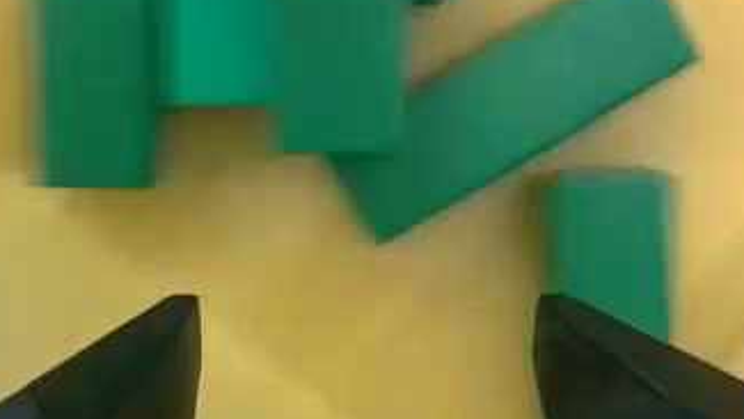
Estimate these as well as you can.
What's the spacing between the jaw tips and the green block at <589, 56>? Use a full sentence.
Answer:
Distance from the claw tips to the green block at <589, 56> is estimated at 7.3 centimeters.
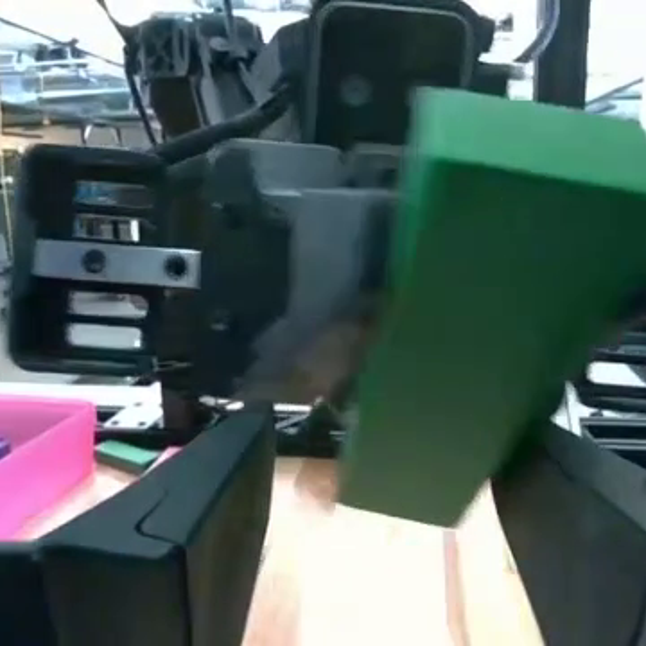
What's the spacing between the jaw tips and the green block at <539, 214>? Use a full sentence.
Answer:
Distance from the claw tips to the green block at <539, 214> is estimated at 5.7 centimeters.
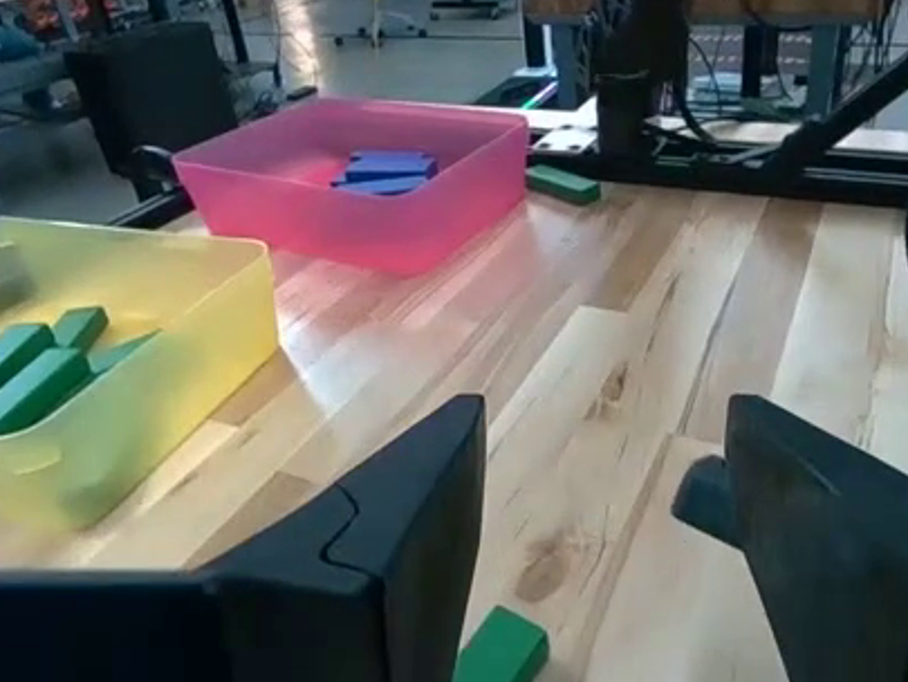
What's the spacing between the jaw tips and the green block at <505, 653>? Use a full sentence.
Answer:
Distance from the claw tips to the green block at <505, 653> is estimated at 18.6 centimeters.
